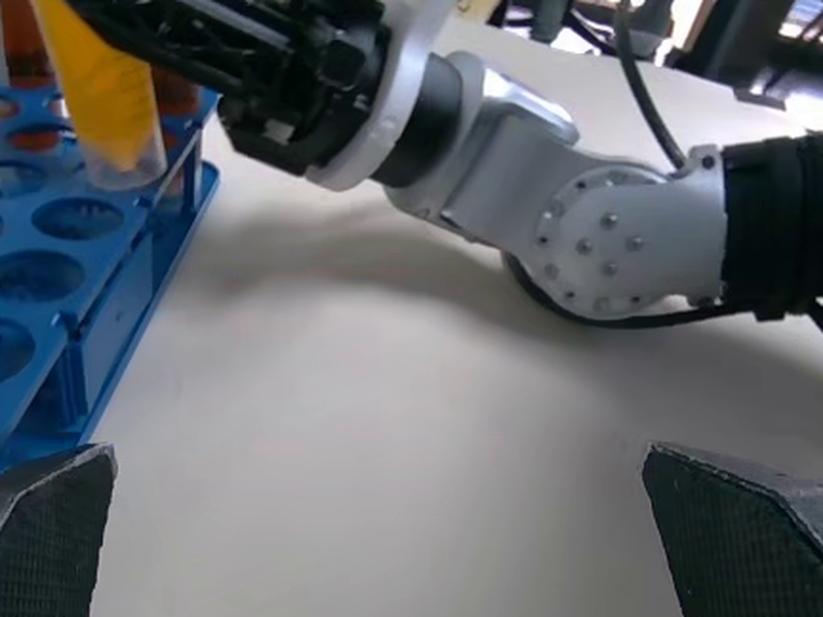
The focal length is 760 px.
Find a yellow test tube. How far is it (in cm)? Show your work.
Position in the image: (107, 82)
Endpoints: (60, 82), (134, 59)
Apparent size = √((134 - 60)² + (82 - 59)²) = 77 px
True size ≈ 2.5 cm
Distance = focal length · true size / apparent size = 760 · 2.5 / 77 = 24.7 cm
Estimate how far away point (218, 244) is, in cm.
31.7
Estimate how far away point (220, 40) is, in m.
0.227
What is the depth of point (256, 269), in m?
0.306
